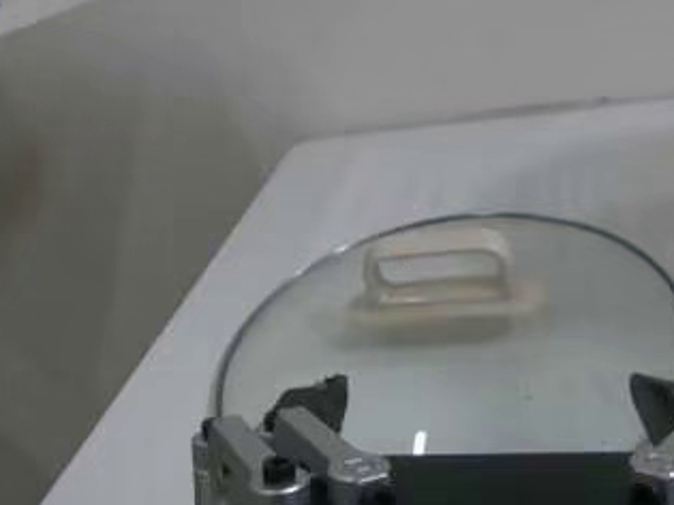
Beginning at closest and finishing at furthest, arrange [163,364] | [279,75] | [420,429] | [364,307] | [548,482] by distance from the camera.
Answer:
[548,482] < [420,429] < [364,307] < [163,364] < [279,75]

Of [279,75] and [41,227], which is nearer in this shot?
[279,75]

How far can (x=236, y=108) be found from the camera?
790 mm

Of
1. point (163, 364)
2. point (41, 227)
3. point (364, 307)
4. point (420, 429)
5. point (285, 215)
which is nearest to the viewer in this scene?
point (420, 429)

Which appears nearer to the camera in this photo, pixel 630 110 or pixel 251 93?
pixel 630 110

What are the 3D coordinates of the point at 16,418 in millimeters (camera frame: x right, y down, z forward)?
(-471, 246, 1151)

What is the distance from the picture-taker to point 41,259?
0.97 m

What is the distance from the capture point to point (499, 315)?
433 millimetres

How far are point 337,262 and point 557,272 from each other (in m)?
0.17

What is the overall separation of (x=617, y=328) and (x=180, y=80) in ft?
1.85

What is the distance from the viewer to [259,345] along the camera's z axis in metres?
0.47

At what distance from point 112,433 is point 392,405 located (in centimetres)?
16.7

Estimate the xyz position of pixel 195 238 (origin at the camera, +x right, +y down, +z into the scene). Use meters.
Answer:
(-0.167, -0.018, 0.896)

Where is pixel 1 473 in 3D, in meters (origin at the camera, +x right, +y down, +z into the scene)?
(-0.525, 0.350, 1.232)

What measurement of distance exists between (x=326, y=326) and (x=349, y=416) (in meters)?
0.09

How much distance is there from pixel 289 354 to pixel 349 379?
0.05m

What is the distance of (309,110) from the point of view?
2.528ft

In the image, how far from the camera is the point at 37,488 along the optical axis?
1237 millimetres

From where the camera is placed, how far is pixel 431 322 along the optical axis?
0.45 m

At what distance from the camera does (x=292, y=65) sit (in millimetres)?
748

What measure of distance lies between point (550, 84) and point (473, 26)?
9.8cm

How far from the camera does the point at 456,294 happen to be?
1.345 feet
